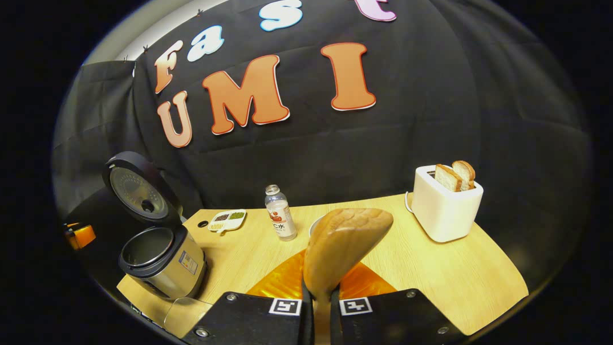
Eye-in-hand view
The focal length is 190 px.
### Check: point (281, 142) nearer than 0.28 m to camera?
Nope.

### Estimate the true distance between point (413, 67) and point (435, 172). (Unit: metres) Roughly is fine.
0.45 m.

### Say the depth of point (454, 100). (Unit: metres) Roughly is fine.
0.48 m.

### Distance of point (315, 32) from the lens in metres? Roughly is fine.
0.48 m.

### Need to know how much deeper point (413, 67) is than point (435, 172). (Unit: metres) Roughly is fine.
0.08 m.

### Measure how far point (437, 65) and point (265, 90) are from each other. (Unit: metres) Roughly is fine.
0.68 m.

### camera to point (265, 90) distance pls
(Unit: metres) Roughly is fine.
0.60 m.

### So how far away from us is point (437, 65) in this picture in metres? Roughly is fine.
0.45 m.

